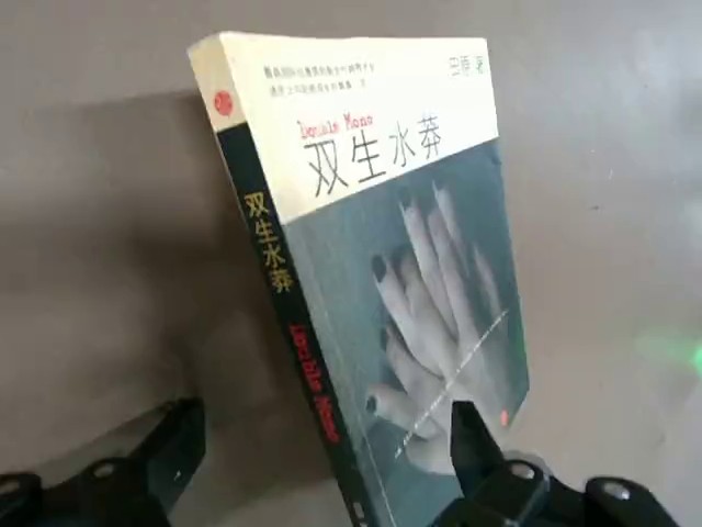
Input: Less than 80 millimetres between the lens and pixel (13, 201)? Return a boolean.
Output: False
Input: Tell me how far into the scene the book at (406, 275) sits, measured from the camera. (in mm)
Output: Roughly 165 millimetres.
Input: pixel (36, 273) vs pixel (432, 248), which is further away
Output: Pixel (432, 248).
